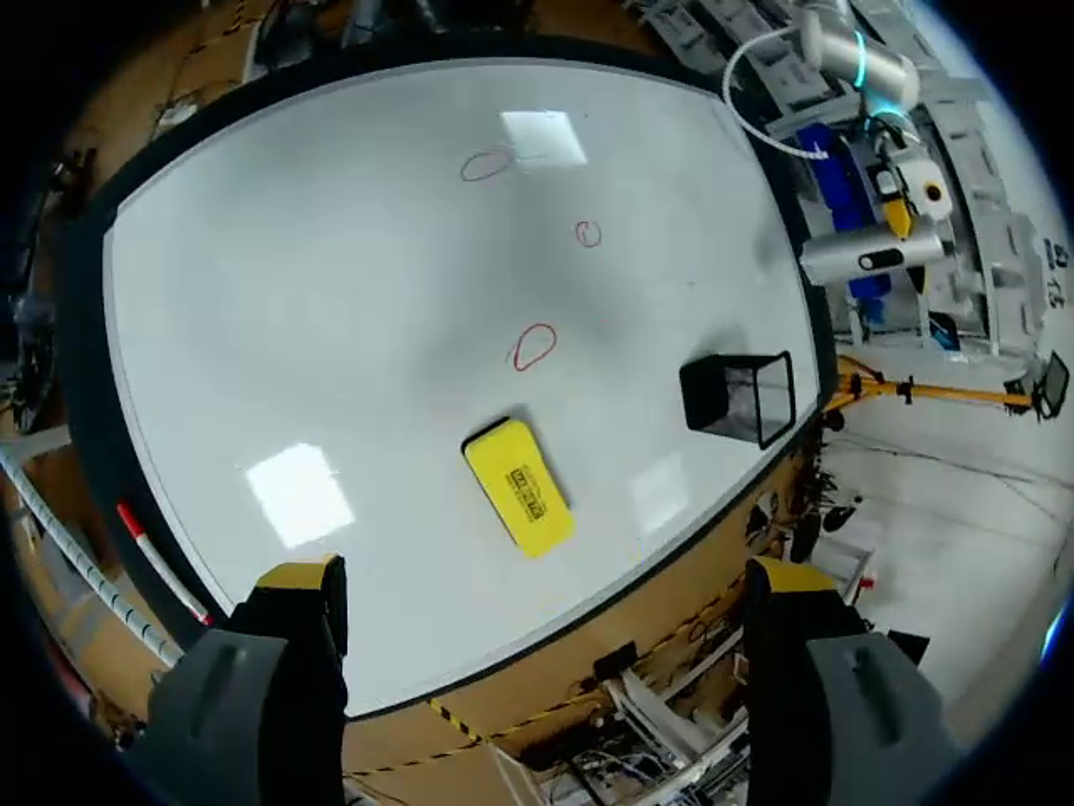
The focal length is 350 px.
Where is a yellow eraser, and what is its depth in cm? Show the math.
Location: (505, 457)
Edge pixels: (491, 505), (550, 472)
Size in the image = sqrt((550 - 491)^2 + (505 - 472)^2) = 68 px
Real size: about 5.0 cm
Depth = focal length * real size / size in the image = 350 * 5.0 / 68 = 25.7 cm
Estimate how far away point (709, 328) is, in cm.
36.5
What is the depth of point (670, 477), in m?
0.359
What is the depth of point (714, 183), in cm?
36.1
